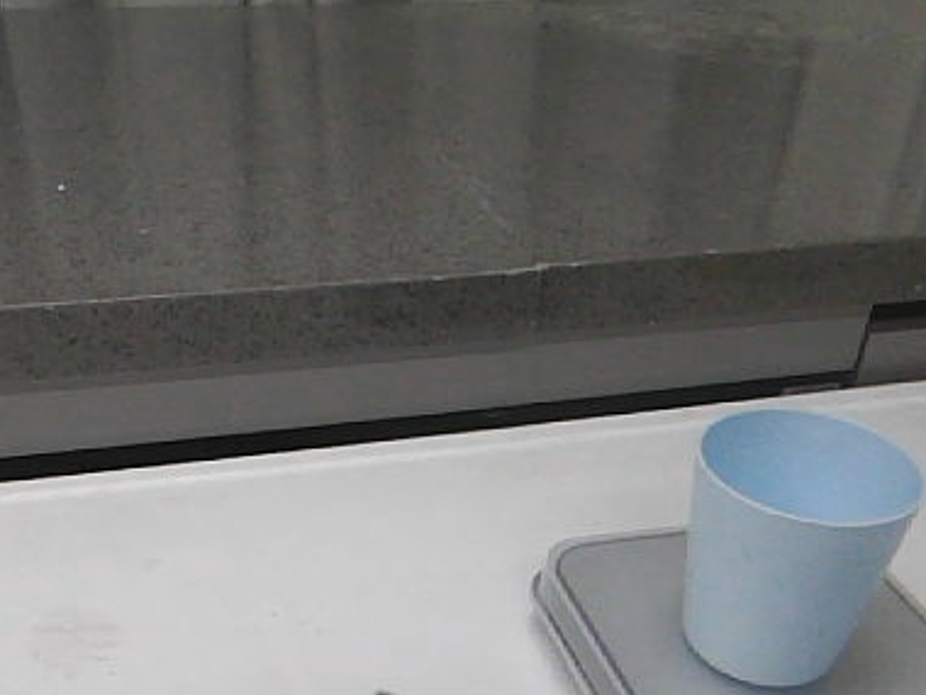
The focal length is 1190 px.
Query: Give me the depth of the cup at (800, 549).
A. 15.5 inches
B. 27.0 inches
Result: A. 15.5 inches
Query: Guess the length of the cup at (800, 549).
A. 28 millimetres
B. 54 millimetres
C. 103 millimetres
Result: C. 103 millimetres
